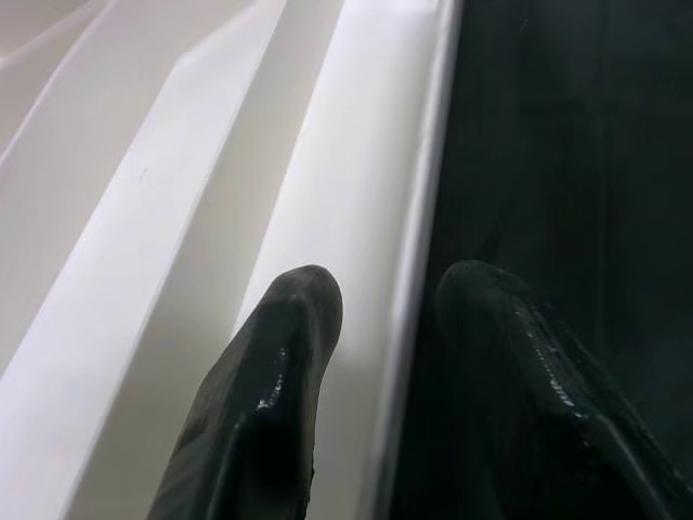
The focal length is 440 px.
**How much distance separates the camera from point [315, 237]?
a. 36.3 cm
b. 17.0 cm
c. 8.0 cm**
b

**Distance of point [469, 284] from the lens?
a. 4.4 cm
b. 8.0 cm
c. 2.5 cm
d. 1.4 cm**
b

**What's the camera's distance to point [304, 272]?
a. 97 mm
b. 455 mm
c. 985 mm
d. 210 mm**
a

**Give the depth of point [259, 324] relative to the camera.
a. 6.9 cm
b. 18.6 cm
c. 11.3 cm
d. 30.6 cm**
a

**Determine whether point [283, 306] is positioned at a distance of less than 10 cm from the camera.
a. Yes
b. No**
a

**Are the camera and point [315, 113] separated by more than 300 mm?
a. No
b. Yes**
a

